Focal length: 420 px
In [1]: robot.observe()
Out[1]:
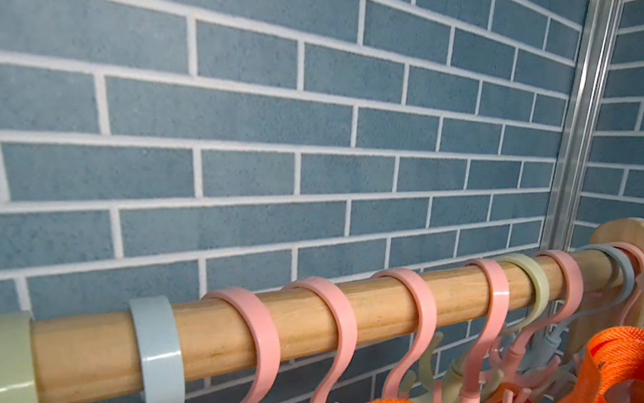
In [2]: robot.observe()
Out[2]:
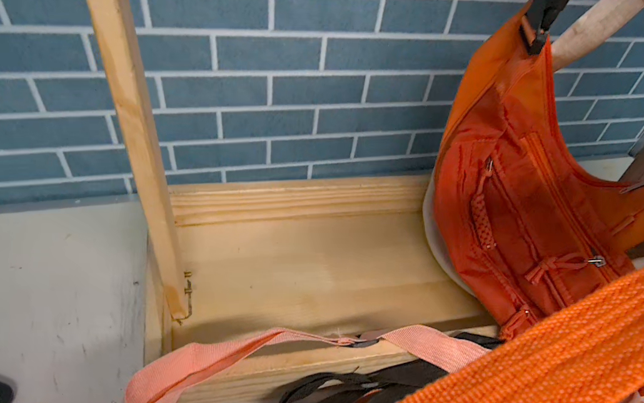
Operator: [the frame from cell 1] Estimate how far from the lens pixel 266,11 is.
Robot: 366 mm.
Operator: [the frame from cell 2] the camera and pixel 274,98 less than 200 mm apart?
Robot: No.
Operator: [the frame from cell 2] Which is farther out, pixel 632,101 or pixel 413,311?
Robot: Pixel 632,101.
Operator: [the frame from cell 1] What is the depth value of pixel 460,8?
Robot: 490 mm.
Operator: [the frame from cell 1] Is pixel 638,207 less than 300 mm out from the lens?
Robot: No.
